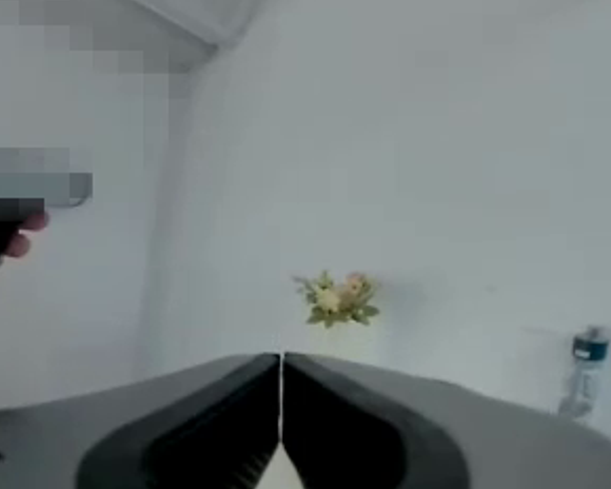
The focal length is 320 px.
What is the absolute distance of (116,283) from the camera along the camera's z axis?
142.3cm

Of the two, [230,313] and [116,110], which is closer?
[230,313]

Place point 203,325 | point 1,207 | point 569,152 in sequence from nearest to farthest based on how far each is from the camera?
point 1,207 → point 569,152 → point 203,325

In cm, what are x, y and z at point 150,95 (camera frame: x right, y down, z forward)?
(-80.3, -75.8, 141.7)

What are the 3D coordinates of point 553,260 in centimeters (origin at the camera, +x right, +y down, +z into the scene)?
(50.8, 4.6, 57.5)

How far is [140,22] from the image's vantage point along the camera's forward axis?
1101 millimetres

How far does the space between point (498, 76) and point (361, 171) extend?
42.8cm

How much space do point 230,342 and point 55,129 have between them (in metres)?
1.19

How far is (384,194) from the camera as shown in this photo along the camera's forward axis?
2.681ft

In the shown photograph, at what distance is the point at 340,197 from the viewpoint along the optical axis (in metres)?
0.90

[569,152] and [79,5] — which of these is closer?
[569,152]

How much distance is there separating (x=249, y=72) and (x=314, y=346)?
3.525ft

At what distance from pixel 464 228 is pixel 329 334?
0.45 metres

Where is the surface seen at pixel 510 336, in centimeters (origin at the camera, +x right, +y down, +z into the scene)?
(43.4, 20.3, 61.8)

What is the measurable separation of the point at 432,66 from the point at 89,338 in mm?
1770

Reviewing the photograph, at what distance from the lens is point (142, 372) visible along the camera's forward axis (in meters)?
1.52

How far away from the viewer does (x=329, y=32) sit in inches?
37.24

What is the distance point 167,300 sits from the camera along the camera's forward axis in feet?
4.61

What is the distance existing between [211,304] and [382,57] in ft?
3.46

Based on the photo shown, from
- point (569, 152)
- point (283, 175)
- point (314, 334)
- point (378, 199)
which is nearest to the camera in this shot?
point (569, 152)

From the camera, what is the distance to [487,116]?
0.66 metres

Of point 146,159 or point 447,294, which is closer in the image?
point 447,294

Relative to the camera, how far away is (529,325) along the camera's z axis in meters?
0.60
